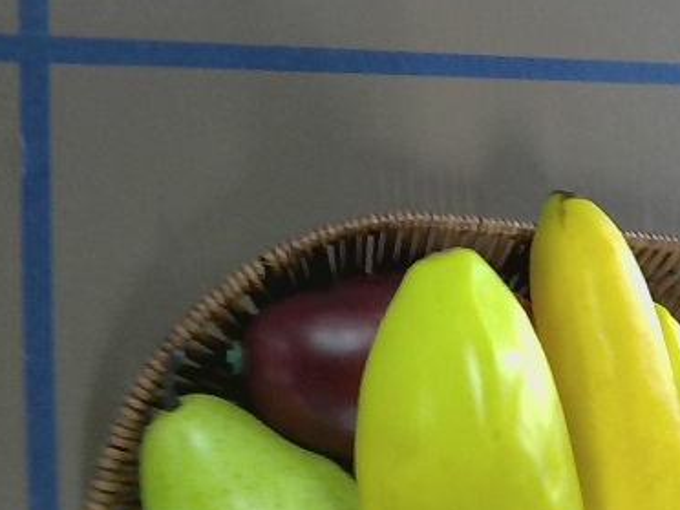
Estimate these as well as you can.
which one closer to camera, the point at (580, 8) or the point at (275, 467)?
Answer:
the point at (275, 467)
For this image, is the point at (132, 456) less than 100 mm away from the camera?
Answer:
no
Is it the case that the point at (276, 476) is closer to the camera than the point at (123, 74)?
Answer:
yes
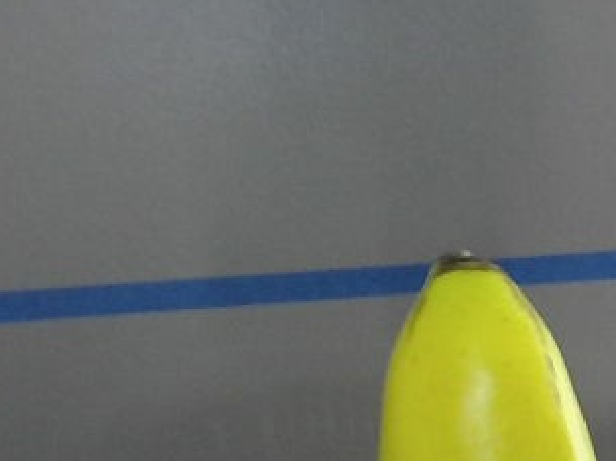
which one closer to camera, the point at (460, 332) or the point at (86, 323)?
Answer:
the point at (460, 332)
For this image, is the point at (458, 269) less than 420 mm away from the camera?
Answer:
yes
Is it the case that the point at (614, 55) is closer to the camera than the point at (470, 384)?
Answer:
no
